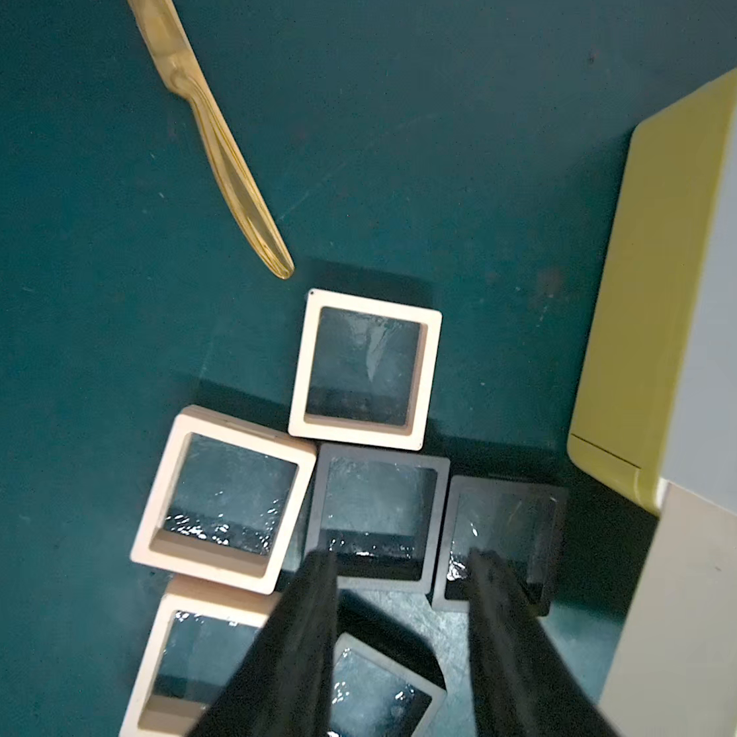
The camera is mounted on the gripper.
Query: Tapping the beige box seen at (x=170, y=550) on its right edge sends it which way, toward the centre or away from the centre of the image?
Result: Away from the centre.
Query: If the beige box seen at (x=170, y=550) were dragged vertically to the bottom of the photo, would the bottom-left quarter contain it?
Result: Yes.
